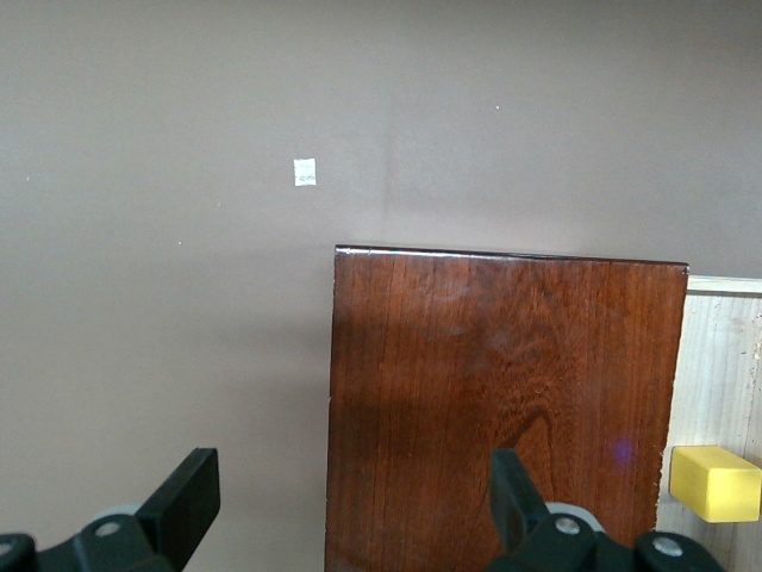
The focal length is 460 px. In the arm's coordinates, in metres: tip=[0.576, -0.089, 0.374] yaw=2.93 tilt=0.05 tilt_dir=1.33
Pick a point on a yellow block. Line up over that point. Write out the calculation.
Yellow block: at (712, 482)
Going straight down, the gripper lands at: (371, 343)
Offset right in the image ≈ 0.293 m
Offset up in the image ≈ -0.142 m
Image right, in the arm's axes = (cos(yaw), sin(yaw)) = (cos(2.93), sin(2.93)) = (-0.978, 0.210)
Image up, in the arm's axes = (-sin(yaw), cos(yaw)) = (-0.210, -0.978)
Move = offset right × image right + offset up × image up = 0.293 × (-0.978, 0.210) + (-0.142) × (-0.210, -0.978) = (-0.257, 0.200) m
New position = tip + move = (0.576, -0.089) + (-0.257, 0.200) = (0.319, 0.111) m
Length of the move = √((-0.257)² + 0.200²) = 0.326 m
Lined up already (within 0.02 m)? 0.326 ≥ 0.02, so no
